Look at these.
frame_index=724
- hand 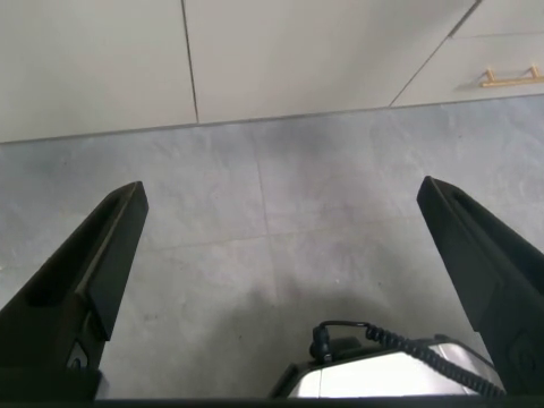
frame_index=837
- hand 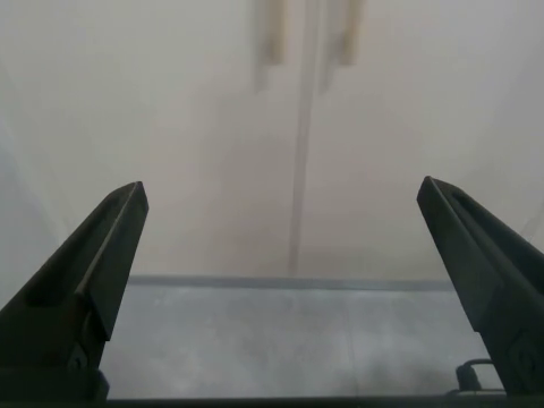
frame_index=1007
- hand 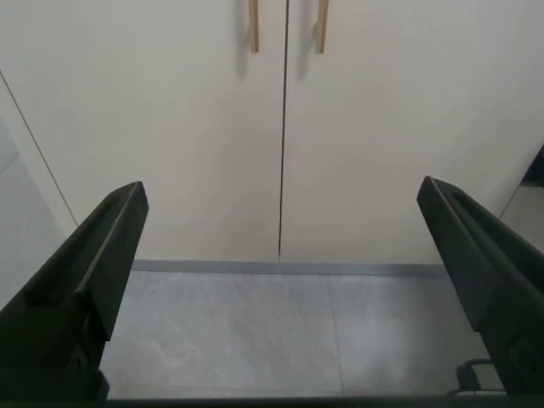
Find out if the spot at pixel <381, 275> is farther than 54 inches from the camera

no

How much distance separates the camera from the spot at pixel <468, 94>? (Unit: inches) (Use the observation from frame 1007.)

20.1 inches

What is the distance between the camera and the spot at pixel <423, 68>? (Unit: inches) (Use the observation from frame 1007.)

19.1 inches

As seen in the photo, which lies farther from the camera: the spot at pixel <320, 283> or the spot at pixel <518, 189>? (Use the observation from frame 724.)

the spot at pixel <518, 189>

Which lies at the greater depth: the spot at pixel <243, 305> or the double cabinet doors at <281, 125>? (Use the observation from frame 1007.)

the spot at pixel <243, 305>

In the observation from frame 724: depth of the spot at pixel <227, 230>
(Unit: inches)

30.4 inches

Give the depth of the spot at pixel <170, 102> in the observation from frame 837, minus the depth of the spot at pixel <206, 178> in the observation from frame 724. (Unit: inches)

-13.1 inches

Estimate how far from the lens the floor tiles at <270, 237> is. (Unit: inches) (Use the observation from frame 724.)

30.8 inches

